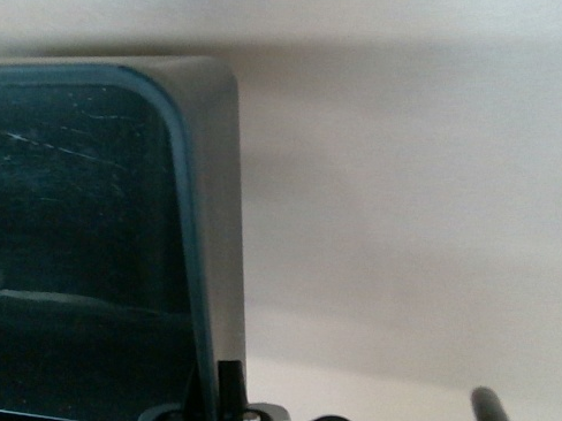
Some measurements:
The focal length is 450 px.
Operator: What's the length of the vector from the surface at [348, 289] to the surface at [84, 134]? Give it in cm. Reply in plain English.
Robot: I get 23.2 centimetres.
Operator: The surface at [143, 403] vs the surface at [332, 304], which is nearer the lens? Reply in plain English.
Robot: The closer one is the surface at [143, 403].
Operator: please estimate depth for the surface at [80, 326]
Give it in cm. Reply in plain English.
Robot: 23.4 centimetres or so.
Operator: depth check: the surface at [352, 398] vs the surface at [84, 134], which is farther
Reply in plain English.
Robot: That's the surface at [352, 398].
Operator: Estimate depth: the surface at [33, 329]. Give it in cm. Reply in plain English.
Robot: 23.7 centimetres, roughly.
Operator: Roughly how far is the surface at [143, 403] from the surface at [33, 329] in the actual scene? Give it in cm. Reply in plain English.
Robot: Looks like 7.4 centimetres.
